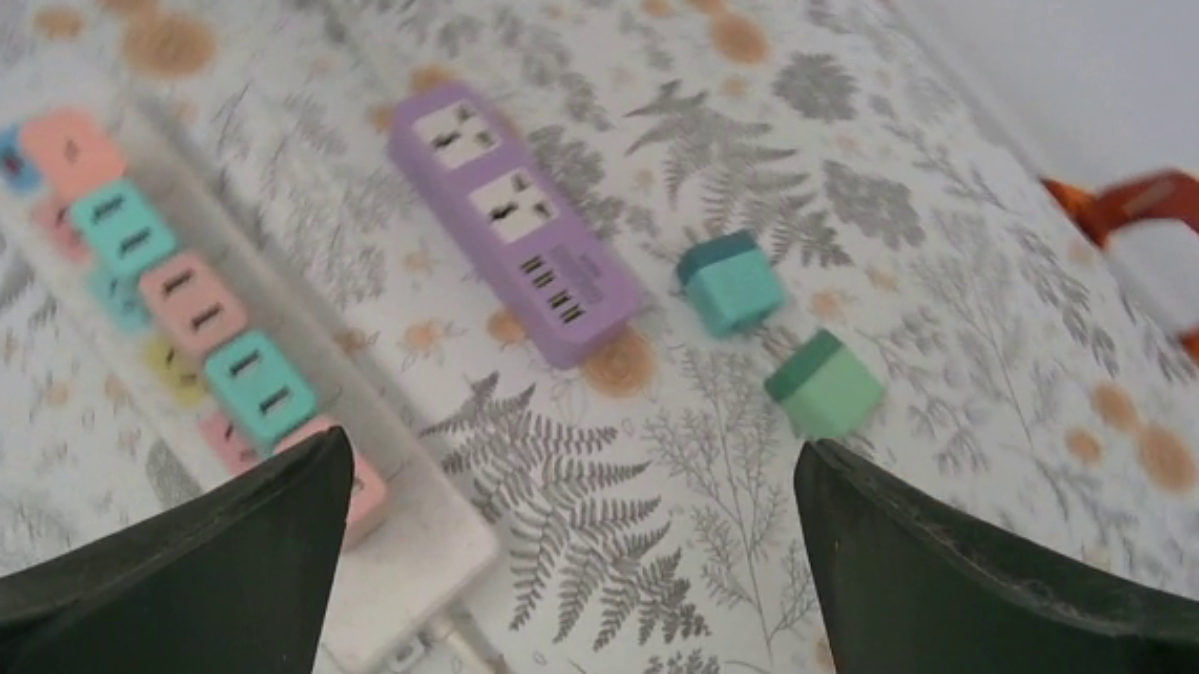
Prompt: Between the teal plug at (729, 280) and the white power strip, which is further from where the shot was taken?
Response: teal plug

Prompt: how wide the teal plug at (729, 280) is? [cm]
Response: 4.5

